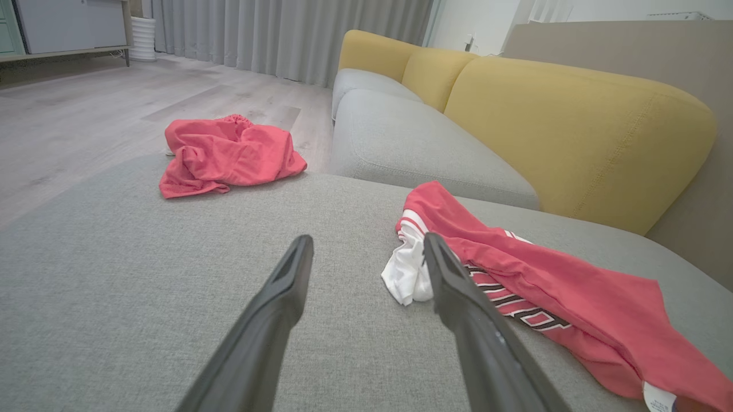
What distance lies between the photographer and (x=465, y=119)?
136.3 cm

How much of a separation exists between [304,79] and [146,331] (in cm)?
376.1

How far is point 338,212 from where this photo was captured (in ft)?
1.158

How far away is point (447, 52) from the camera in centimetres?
183.0

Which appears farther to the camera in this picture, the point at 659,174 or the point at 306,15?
the point at 306,15

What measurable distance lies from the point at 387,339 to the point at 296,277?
15.9 centimetres

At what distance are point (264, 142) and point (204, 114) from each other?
1595mm

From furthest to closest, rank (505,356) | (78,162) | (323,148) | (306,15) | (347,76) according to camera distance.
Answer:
(306,15), (347,76), (323,148), (78,162), (505,356)

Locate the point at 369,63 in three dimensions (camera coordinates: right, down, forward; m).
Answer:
(0.031, -1.467, 2.634)

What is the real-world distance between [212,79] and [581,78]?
108.99 inches

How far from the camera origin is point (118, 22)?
2030 mm

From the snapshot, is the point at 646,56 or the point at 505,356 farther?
the point at 646,56

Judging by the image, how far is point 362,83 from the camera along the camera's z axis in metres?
1.761

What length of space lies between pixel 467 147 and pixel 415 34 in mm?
3151

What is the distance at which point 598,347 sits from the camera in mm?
221

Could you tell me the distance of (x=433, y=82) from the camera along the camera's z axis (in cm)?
184.7

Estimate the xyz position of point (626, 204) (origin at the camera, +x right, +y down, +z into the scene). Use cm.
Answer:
(67.9, -3.6, 70.7)

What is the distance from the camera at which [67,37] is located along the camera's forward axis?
1.614 m

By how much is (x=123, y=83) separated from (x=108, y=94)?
0.288 metres

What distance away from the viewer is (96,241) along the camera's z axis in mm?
240

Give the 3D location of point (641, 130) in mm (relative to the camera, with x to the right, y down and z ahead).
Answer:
(634, -204, 617)

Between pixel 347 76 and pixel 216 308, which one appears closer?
pixel 216 308

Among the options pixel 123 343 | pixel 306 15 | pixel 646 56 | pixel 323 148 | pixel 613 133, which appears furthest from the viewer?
pixel 306 15
